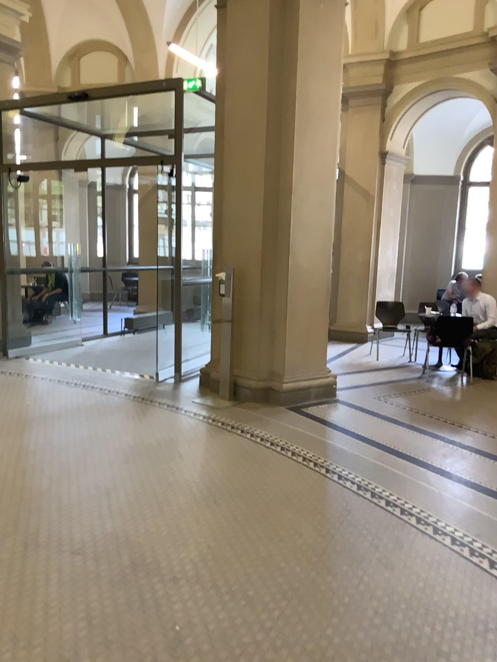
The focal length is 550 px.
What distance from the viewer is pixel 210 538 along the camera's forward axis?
2.91 m

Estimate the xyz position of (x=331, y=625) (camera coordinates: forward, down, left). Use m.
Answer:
(2.26, 1.22, -0.34)

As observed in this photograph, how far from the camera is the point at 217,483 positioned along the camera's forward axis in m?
3.59

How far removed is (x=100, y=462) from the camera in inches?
152

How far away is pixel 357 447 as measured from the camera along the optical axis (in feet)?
14.4

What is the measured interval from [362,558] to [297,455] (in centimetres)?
143

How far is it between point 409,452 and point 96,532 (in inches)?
97.1

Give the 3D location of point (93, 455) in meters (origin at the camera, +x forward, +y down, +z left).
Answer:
(4.00, 0.92, 1.14)

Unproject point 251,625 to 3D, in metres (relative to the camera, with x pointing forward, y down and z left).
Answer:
(2.25, 1.21, -0.01)

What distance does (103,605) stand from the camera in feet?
7.73

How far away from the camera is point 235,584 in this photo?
2.51m

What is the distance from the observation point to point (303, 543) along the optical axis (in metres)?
2.89

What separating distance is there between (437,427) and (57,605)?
3586 millimetres

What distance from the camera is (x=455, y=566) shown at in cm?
272

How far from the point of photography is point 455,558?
279 centimetres
